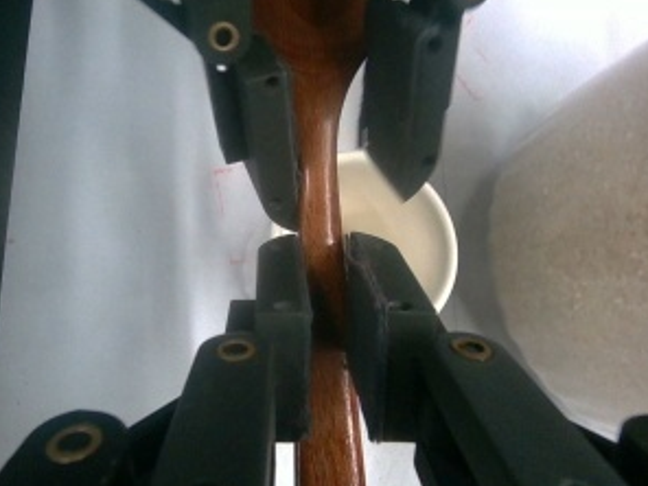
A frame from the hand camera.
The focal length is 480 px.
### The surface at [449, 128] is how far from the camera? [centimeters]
Depth: 26.1 centimeters.

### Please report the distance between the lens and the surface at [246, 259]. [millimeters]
Roughly 211 millimeters from the viewpoint.

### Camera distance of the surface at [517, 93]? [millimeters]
Roughly 280 millimeters from the viewpoint.

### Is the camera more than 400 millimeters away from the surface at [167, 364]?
no

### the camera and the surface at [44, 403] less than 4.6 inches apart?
no

